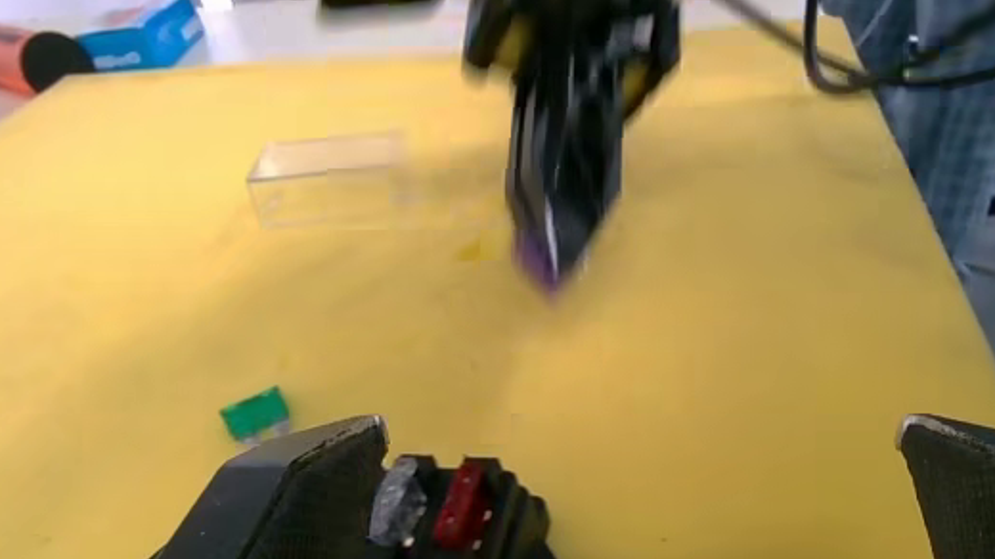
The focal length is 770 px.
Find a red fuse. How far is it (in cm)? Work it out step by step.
Position in the image: (464, 517)
Opposite edges: (452, 549), (481, 470)
Span in pixels = sqrt((481 - 452)^2 + (549 - 470)^2) = 84 px
Real span: about 1.7 cm
Depth = focal length * real span / span in pixels = 770 * 1.7 / 84 = 15.6 cm
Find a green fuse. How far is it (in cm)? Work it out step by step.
Position in the image: (255, 420)
Opposite edges: (228, 431), (286, 407)
Span in pixels = sqrt((286 - 228)^2 + (431 - 407)^2) = 63 px
Real span: about 1.7 cm
Depth = focal length * real span / span in pixels = 770 * 1.7 / 63 = 20.8 cm
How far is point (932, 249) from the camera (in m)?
0.263
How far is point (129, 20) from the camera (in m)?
0.556
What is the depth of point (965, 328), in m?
0.229
